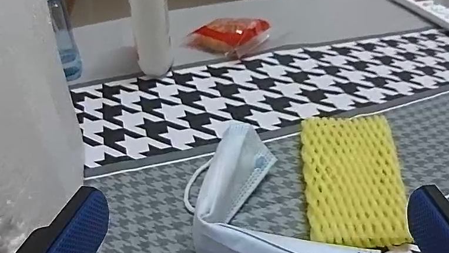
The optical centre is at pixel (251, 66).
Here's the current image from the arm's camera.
Identify the folded light-blue face mask and give its position relative to the camera as x, y, z in inches, using the axes x right, y down, z forward. -> (-0.7, 2.9, 6.2)
Identify the red packet and give its position relative to the camera as x, y, z in inches, using the axes x right, y down, z forward. -> (-1.1, -2.0, 15.2)
